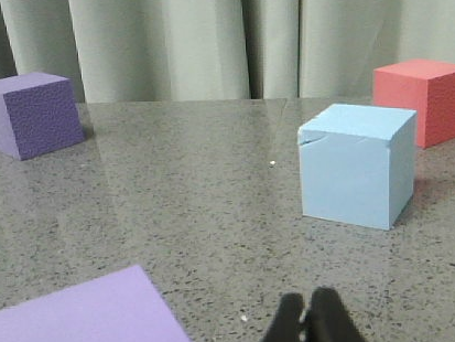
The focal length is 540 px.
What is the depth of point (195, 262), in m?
0.310
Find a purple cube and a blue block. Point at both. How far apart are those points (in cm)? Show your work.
Purple cube: at (31, 118), depth ≈ 47.1 cm
Blue block: at (357, 149), depth ≈ 32.4 cm
Gap in the image plane ≈ 27.0 cm
Depth gap = 47.1 − 32.4 = 14.7 cm
Straight-line distance = √(gap in the image plane² + depth gap²) = √(27.0² + 14.7²) = 30.7 cm
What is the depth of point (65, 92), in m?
0.491
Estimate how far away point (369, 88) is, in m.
0.649
